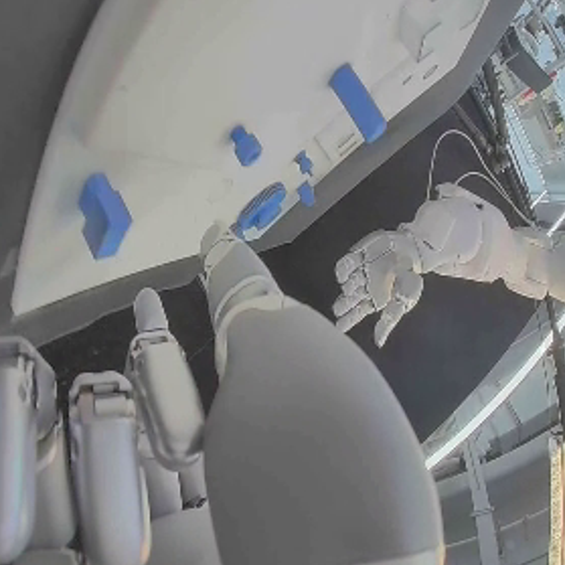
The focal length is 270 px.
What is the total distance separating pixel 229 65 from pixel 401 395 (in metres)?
1.476

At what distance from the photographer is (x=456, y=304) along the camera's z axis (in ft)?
4.239

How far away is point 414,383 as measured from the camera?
1313 mm

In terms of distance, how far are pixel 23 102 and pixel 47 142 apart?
18 mm

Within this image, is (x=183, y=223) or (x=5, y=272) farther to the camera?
(x=183, y=223)

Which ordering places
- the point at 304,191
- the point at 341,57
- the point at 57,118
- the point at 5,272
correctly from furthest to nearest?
the point at 304,191
the point at 341,57
the point at 5,272
the point at 57,118

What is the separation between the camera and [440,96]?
43.2 cm

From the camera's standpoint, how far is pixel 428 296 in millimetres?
1287

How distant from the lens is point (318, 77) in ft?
0.458

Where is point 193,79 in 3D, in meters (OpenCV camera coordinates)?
(-0.028, -0.057, 0.084)

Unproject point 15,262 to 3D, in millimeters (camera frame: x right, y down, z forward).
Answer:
(-127, -15, 91)

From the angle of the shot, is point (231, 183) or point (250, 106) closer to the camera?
point (250, 106)

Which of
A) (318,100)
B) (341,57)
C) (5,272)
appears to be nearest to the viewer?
(5,272)

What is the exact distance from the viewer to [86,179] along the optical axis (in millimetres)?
92

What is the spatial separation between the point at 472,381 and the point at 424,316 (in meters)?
0.458

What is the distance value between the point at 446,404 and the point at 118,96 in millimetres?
1673

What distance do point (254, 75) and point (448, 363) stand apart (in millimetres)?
1550

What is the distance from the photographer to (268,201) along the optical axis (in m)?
0.283

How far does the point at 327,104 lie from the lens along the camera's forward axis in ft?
0.600

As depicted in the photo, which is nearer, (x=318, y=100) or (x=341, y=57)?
(x=341, y=57)

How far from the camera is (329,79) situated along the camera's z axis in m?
0.148

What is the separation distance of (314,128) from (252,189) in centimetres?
7.4

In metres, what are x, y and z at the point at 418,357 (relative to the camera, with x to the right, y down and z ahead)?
(0.704, 0.279, 1.308)
